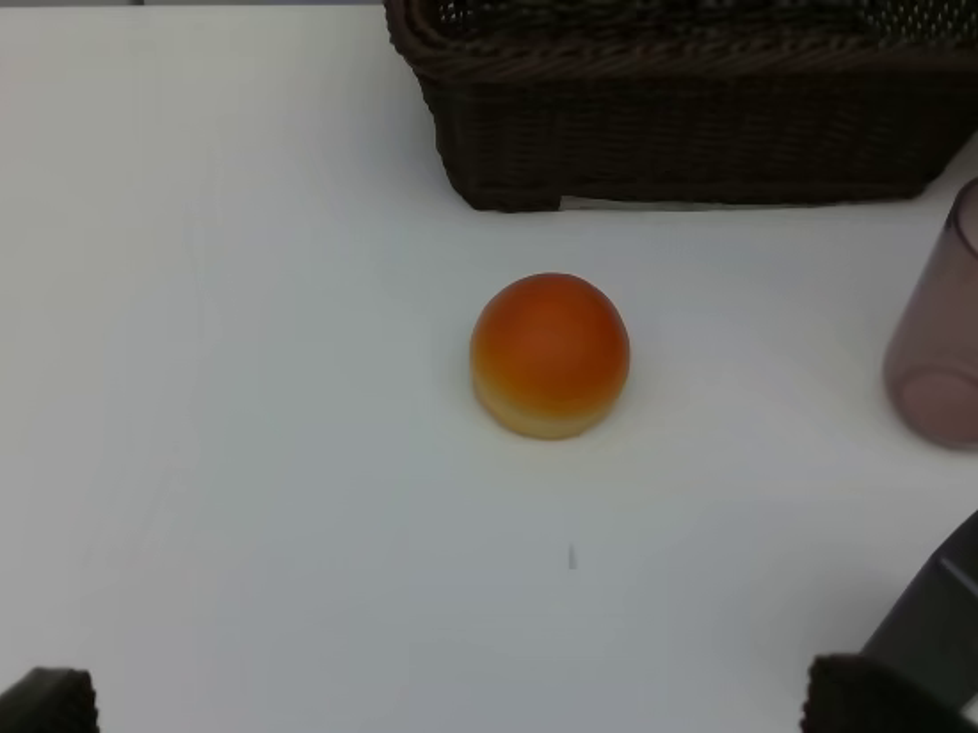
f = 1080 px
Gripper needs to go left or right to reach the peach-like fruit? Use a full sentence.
With the gripper as reference, the peach-like fruit sits to the right.
